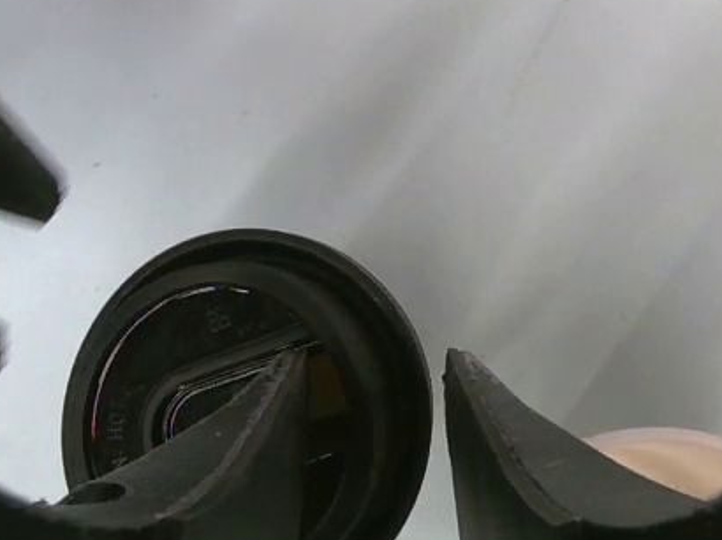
Looking through the camera, the spot at pixel column 263, row 104 is about 30 centimetres away.
The range from the camera to the spot at pixel column 701, row 189 is 26 centimetres.
Of the spot at pixel column 643, row 180 and the spot at pixel column 83, row 187, the camera is closer to the spot at pixel column 643, row 180.
In camera coordinates, the spot at pixel column 226, row 336 has a depth of 15 centimetres.
In this image, the depth of the spot at pixel column 509, row 312 is roughly 26 centimetres.
The spot at pixel column 20, row 124 is at a depth of 32 centimetres.
The direct distance between the spot at pixel column 83, row 187 and the spot at pixel column 509, row 312 works out to 19 centimetres.
